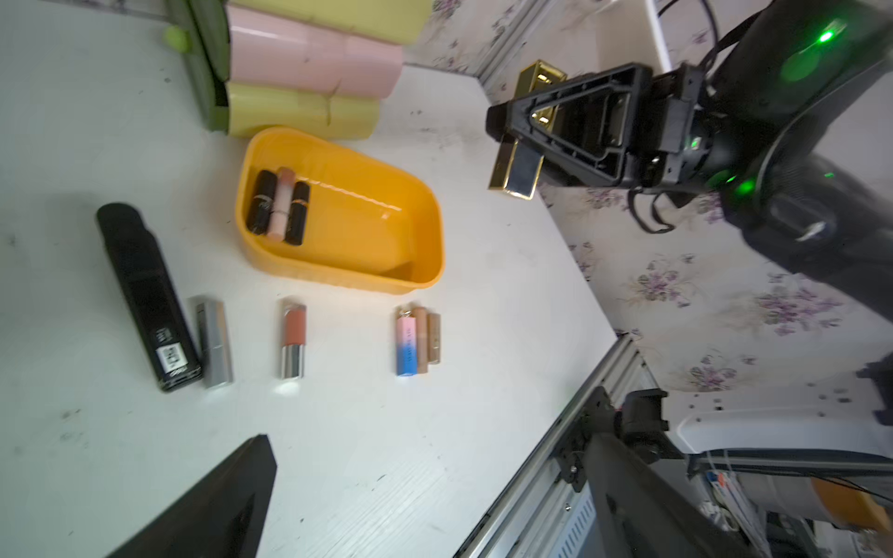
Which one are the fingertips closer to: the silver lipstick at (216, 343) or the gold lipstick at (516, 168)? Use a full sentence. Answer: Looking at the silver lipstick at (216, 343) and the gold lipstick at (516, 168), the one closer to the robot's fingers is the gold lipstick.
need to line the fingers up with the orange storage box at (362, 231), which way, left or right? Use a full sentence. Answer: Compared with the jaws, the orange storage box is off to the left.
fingertips to the orange storage box, forward component along the tool axis only? (in cm) Use a full sentence. Answer: Counting only the direction the gripper points, the orange storage box is ahead of the jaw tips by 35.7 centimeters.
Find the left/right offset of the black tube relative to the tips of the gripper. (in cm) Use a full sentence. Answer: For the fingers to line up with the black tube, the hand should shift 23.7 centimeters to the left.
How far forward along the approach axis does the black tube sit relative to the gripper's fingertips? (in cm) Use a full sentence. Answer: To be level with the black tube, the gripper must still advance 15.4 centimeters.
